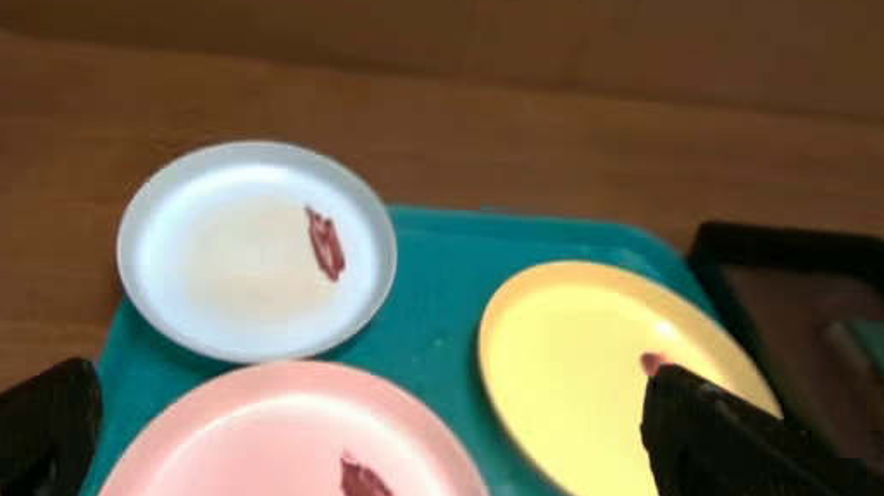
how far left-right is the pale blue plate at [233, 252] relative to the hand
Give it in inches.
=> 3.9 in to the left, roughly.
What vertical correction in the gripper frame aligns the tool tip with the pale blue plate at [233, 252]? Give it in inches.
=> It's 5.5 in down in the gripper's frame.
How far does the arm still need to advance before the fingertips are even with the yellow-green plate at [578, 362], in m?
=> It's 0.211 m.
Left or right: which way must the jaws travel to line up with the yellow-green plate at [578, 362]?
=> Right, that's it.
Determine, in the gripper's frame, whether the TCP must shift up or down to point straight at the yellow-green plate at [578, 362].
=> Move down.
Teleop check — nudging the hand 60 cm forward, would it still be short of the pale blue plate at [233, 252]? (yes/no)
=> No.
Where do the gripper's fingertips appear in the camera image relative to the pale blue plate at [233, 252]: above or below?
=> The gripper's fingertips appear below the pale blue plate at [233, 252] in the camera image.
